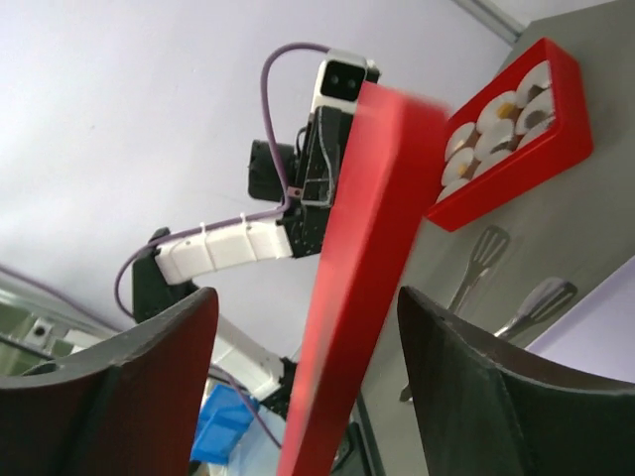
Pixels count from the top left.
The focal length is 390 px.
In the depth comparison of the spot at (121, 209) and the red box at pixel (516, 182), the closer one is the red box at pixel (516, 182).
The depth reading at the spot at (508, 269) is 49.4 cm.
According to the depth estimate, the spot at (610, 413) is 4.5 cm from the camera.
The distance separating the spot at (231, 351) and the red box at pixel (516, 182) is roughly 48.1 cm.
